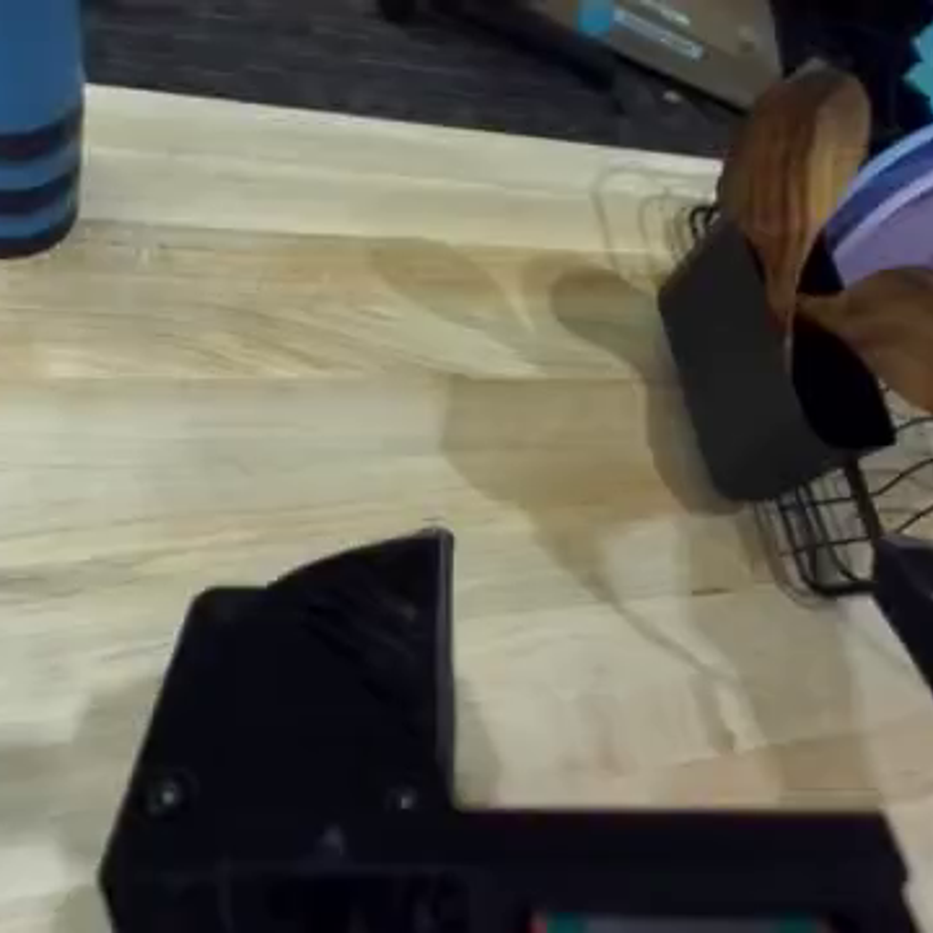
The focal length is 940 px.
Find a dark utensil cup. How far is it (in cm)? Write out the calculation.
Pixel: (789, 415)
Edges: (703, 237), (816, 476)
Apparent size = √((816 − 703)² + (476 − 237)²) = 264 px
Real size ≈ 14.3 cm
Distance from the camera = focal length × real size ÷ apparent size = 940 × 14.3 ÷ 264 = 50.9 cm
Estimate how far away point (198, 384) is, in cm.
48.2
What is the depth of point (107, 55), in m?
1.588
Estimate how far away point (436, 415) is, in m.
0.529
